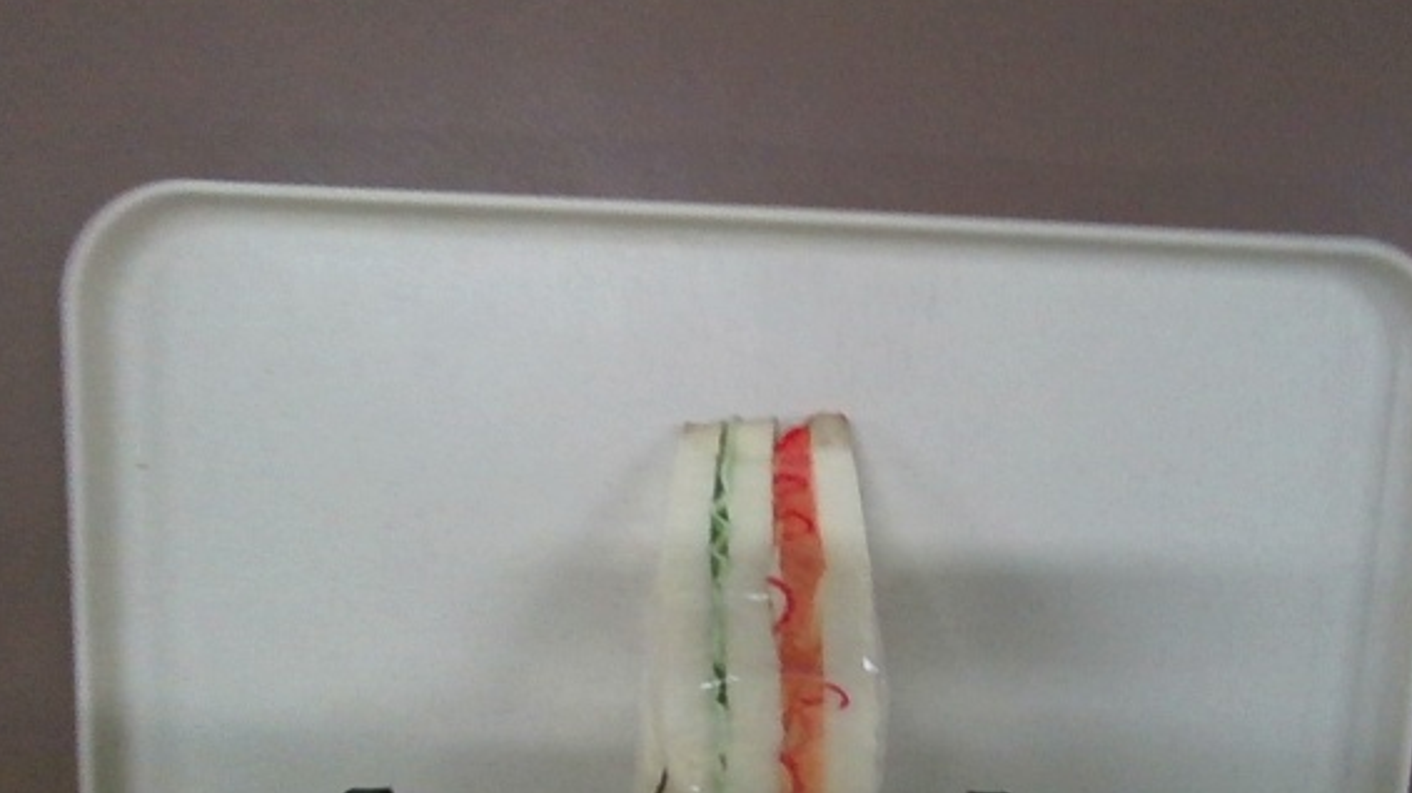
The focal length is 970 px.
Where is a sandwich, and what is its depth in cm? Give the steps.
Pixel: (762, 736)
Edge pixels: (640, 720), (884, 734)
Apparent size = sqrt((884 - 640)^2 + (734 - 720)^2) = 244 px
True size: about 5.3 cm
Depth = focal length * true size / apparent size = 970 * 5.3 / 244 = 21.1 cm
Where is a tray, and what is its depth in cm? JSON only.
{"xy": [330, 435], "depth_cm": 27.0}
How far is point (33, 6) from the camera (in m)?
0.258
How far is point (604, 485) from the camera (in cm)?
27.4
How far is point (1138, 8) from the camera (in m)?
0.266
